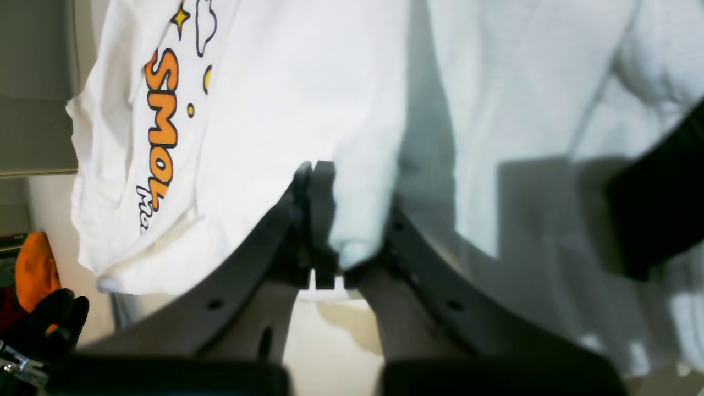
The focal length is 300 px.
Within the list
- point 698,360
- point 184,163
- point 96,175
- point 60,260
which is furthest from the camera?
point 60,260

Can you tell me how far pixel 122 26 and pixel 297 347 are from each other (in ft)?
1.07

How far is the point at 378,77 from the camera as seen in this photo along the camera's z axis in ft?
0.42

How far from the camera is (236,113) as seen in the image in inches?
6.90

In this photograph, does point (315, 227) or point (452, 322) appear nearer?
point (452, 322)

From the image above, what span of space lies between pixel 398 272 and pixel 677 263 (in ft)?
0.27

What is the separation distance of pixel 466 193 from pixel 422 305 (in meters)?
0.07

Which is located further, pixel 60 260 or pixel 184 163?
pixel 60 260

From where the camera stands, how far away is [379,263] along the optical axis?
0.08 meters

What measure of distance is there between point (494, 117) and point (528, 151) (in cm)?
1.6

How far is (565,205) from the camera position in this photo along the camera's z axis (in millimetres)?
98

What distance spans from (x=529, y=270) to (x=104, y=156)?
0.42 meters

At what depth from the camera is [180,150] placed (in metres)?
0.25

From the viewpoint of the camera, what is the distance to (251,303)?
61 mm

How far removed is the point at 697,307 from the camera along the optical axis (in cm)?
8.8

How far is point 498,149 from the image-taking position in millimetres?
106

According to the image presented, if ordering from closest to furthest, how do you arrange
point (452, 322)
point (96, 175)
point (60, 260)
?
point (452, 322)
point (96, 175)
point (60, 260)

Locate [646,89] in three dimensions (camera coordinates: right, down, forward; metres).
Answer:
(0.085, -0.031, 0.085)

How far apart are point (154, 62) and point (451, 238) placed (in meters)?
0.29

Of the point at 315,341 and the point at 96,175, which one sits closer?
the point at 315,341

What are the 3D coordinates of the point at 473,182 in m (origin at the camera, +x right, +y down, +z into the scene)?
(0.046, -0.006, 0.113)

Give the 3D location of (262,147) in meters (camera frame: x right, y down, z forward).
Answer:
(-0.051, -0.029, 0.170)

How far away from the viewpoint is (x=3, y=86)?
39.4 centimetres
